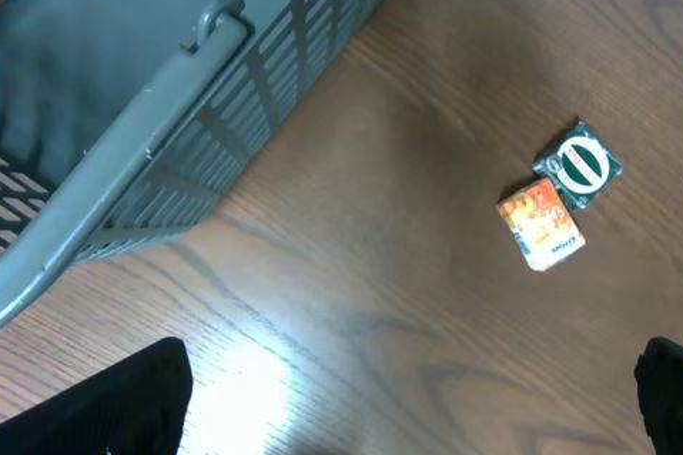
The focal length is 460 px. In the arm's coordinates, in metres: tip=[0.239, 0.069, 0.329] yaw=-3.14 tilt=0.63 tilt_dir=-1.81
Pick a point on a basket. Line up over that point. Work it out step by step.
Basket: at (136, 73)
Where the gripper would land: (343, 291)
Offset right in the image ~ -0.196 m
Offset up in the image ~ 0.194 m
Image right, in the arm's axes = (cos(yaw), sin(yaw)) = (cos(-3.14), sin(-3.14)) = (-1.000, -0.002)
Image up, in the arm's axes = (-sin(yaw), cos(yaw)) = (0.002, -1.000)
Move = offset right * image right + offset up * image up = -0.196 * (-1.000, -0.002) + 0.194 * (0.002, -1.000) = (0.196, -0.194) m
Target = tip + move = (0.239, 0.069) + (0.196, -0.194) = (0.435, -0.125) m
Distance to move = sqrt(0.196**2 + (-0.194)**2) = 0.276 m
Lined up to begin with (within 0.02 m)? 0.276 >= 0.02, so no
